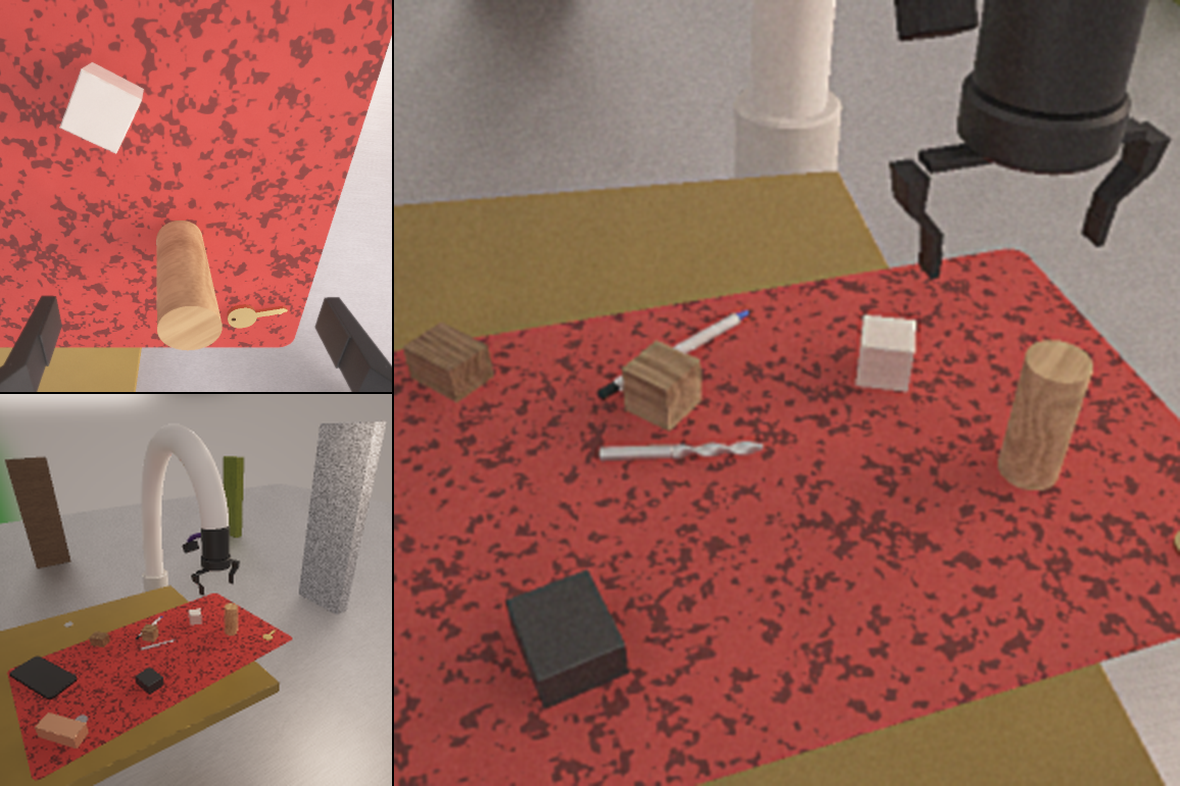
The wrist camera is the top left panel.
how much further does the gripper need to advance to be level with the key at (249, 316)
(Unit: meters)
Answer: ~0.107 meters.
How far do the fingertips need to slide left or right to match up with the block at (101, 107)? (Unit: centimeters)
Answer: Left by 3.8 centimeters.
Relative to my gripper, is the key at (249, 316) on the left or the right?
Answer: Right.
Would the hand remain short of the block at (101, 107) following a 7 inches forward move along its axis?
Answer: No.
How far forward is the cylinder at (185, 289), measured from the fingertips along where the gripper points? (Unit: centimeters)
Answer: ~4.4 centimeters.
